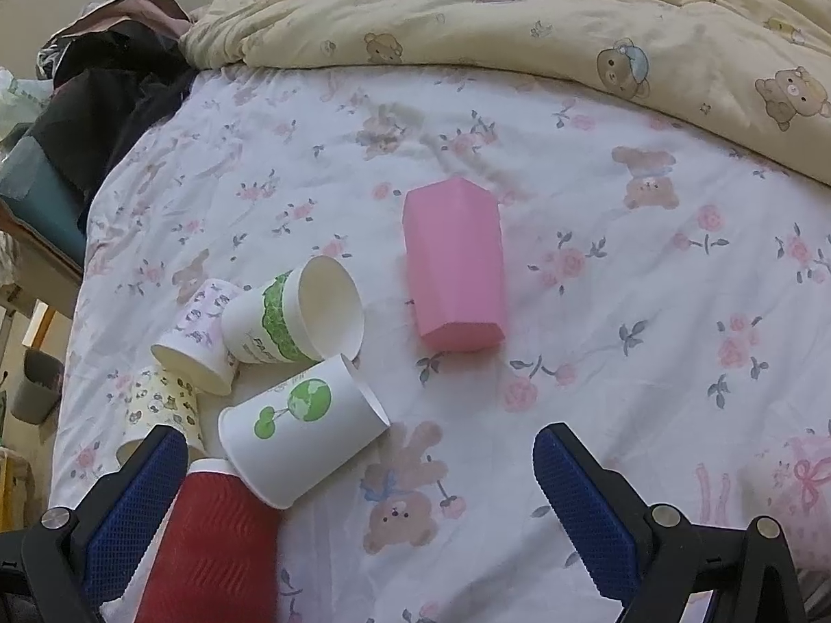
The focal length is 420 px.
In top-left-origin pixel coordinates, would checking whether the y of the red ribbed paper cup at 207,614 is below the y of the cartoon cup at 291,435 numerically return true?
no
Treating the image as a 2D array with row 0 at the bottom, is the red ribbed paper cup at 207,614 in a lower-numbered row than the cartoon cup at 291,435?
yes
